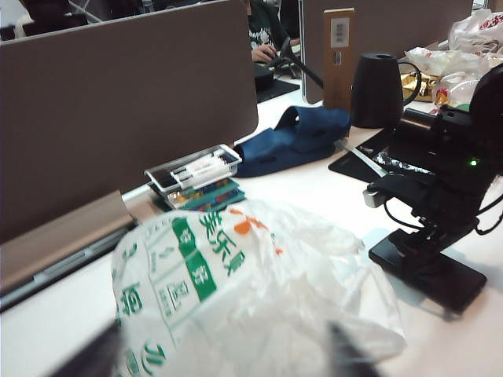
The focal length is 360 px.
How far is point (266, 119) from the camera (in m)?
1.094
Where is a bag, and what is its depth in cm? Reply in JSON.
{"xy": [267, 287], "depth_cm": 26.0}
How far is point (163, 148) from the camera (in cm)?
78.4
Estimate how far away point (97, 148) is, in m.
0.684
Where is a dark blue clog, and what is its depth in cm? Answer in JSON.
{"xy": [295, 137], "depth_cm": 79.2}
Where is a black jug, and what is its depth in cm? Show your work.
Position in the image: (377, 89)
Opposite edges: (375, 128), (393, 55)
Apparent size = sqrt((393 - 375)**2 + (128 - 55)**2) = 75 px
True size ~ 18.3 cm
Depth = focal length * true size / apparent size = 360 * 18.3 / 75 = 87.8 cm
